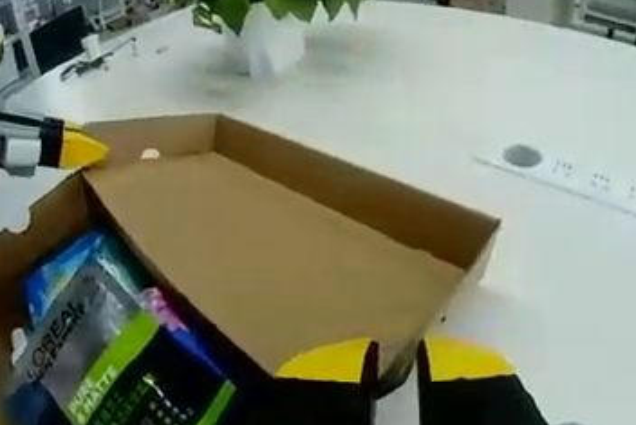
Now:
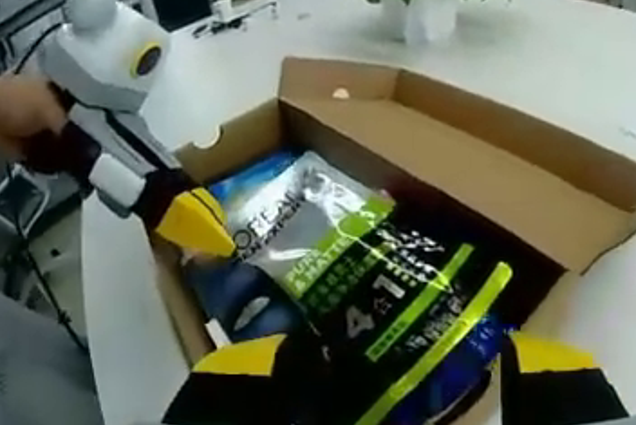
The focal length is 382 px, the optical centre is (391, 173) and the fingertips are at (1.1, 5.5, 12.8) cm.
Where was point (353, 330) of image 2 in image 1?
out of view
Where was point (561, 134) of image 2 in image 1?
[385, 185]
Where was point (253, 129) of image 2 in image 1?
[61, 208]
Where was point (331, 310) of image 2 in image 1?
out of view
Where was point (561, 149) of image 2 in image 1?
[386, 201]
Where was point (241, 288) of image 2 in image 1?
[40, 413]
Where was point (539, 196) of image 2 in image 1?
[357, 262]
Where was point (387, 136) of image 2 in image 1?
[189, 207]
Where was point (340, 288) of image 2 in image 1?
out of view
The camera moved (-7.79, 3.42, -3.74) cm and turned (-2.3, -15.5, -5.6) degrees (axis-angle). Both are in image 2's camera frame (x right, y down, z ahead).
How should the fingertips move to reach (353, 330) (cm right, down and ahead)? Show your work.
Match in image 1: out of view, so can't triangulate
Depth ~ 16.2 cm
Right of the camera ~ -1.7 cm
Down from the camera ~ 7.1 cm
Offset = (right, down, depth) - fingertips = (-1.7, 7.1, 16.2) - (1.1, 5.5, 12.8) = (-2.8, 1.6, 3.4) cm
Between the fingers? no
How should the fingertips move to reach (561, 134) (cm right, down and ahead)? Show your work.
Match in image 1: (385, 185)
Lens distortion: too large to triangulate
Depth ~ 29.5 cm
Right of the camera ~ 14.1 cm
Down from the camera ~ -3.2 cm
Offset = (right, down, depth) - fingertips = (14.1, -3.2, 29.5) - (1.1, 5.5, 12.8) = (13.0, -8.7, 16.7) cm
Between the fingers? no
